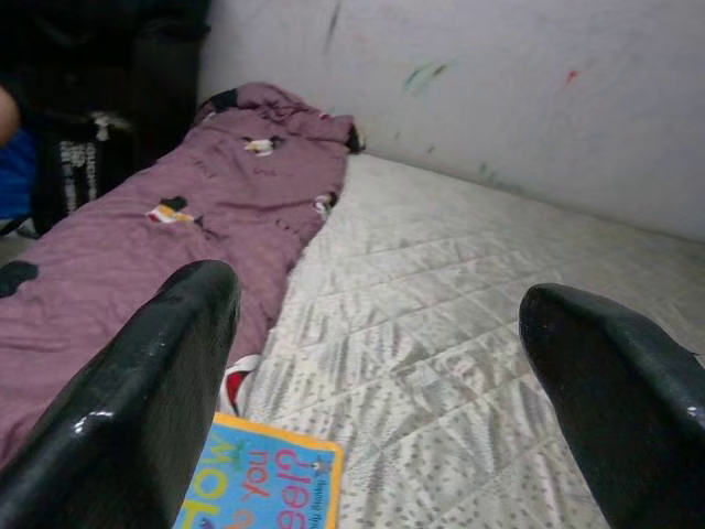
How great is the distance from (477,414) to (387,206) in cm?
64.4

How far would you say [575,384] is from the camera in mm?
81

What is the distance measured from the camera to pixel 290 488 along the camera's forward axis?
45.2cm

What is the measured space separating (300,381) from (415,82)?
1.090 meters

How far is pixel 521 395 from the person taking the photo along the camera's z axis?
0.657 m

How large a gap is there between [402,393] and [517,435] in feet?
0.520

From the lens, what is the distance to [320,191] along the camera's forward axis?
3.426ft

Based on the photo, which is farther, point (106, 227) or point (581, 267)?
point (581, 267)

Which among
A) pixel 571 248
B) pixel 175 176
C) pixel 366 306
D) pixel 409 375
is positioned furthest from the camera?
pixel 571 248

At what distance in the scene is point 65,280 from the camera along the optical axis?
2.056ft

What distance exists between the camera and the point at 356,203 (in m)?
1.109

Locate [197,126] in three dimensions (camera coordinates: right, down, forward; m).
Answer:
(-0.443, -0.385, 1.258)

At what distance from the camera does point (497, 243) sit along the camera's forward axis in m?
1.103

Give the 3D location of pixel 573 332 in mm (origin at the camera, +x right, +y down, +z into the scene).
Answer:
(40, 13, 81)

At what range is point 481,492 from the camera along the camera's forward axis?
505 mm

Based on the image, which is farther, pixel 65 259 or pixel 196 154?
pixel 196 154

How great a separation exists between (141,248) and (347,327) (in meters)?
0.363

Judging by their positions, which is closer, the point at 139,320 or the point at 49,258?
the point at 139,320

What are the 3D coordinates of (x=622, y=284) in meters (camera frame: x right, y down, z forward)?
(0.646, 0.053, 1.074)

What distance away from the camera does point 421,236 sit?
1.033 meters

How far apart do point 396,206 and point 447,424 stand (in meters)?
0.676

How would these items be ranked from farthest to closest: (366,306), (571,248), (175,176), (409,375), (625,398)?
(571,248), (175,176), (366,306), (409,375), (625,398)

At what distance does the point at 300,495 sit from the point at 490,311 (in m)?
0.515
